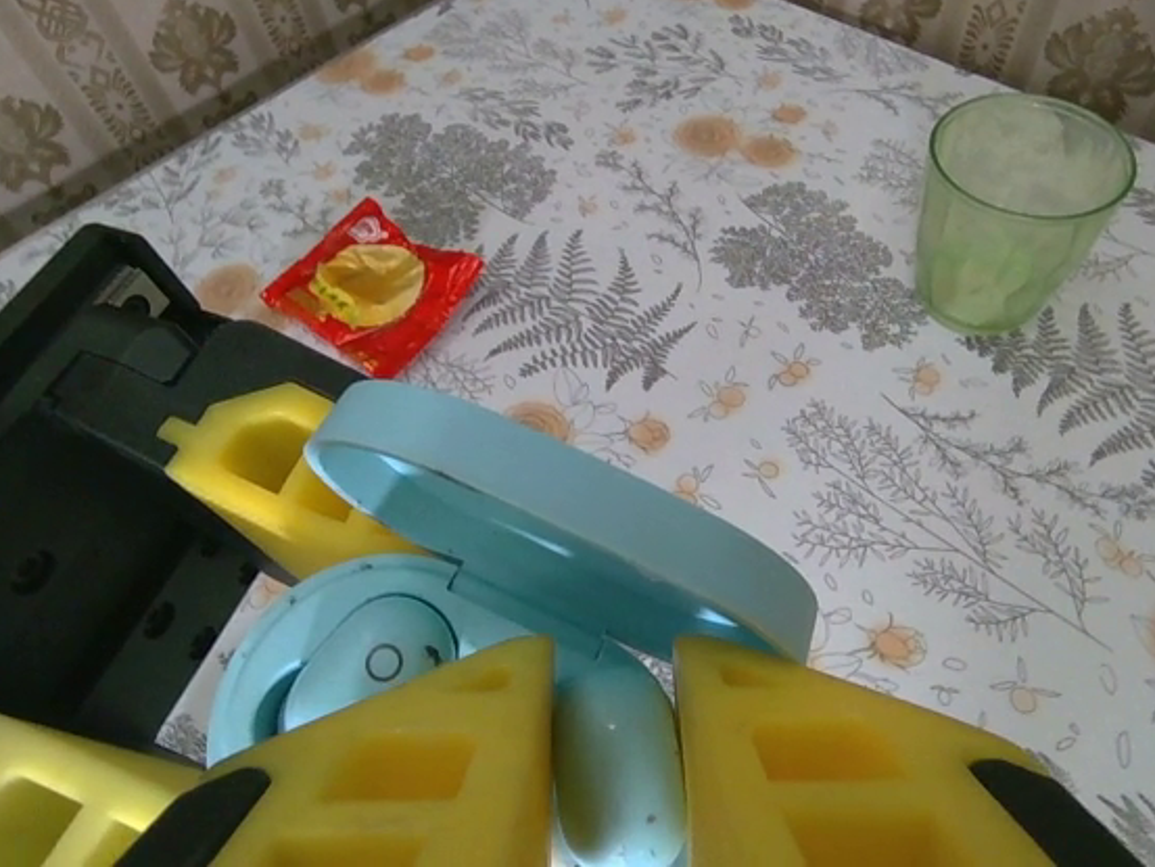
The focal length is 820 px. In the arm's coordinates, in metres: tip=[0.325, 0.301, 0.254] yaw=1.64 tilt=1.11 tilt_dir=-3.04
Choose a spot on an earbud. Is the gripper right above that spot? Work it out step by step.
Earbud: pixel (393, 638)
Spot straight below the gripper: (615, 675)
Error right in the picture ≈ -0.027 m
Error up in the picture ≈ 0.006 m
Picture right, in the arm's axes = (cos(yaw), sin(yaw)) = (cos(1.64), sin(1.64)) = (-0.069, 0.998)
Picture up, in the arm's axes = (-sin(yaw), cos(yaw)) = (-0.998, -0.069)
Move = error right × picture right + error up × picture up = -0.027 × (-0.069, 0.998) + 0.006 × (-0.998, -0.069) = (-0.004, -0.027) m
New position = tip + move = (0.325, 0.301) + (-0.004, -0.027) = (0.321, 0.274) m
Length of the move = √((-0.004)² + (-0.027)²) = 0.027 m
Lined up (within 0.02 m)? 0.027 ≥ 0.02, so no
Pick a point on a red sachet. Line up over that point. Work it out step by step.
Red sachet: pixel (370, 291)
Spot straight below the gripper: (615, 675)
Error right in the picture ≈ -0.142 m
Error up in the picture ≈ 0.276 m
Picture right, in the arm's axes = (cos(yaw), sin(yaw)) = (cos(1.64), sin(1.64)) = (-0.069, 0.998)
Picture up, in the arm's axes = (-sin(yaw), cos(yaw)) = (-0.998, -0.069)
Move = error right × picture right + error up × picture up = -0.142 × (-0.069, 0.998) + 0.276 × (-0.998, -0.069) = (-0.266, -0.161) m
New position = tip + move = (0.325, 0.301) + (-0.266, -0.161) = (0.059, 0.140) m
Length of the move = √((-0.266)² + (-0.161)²) = 0.311 m
Already lined up (within 0.02 m)? 0.311 ≥ 0.02, so no
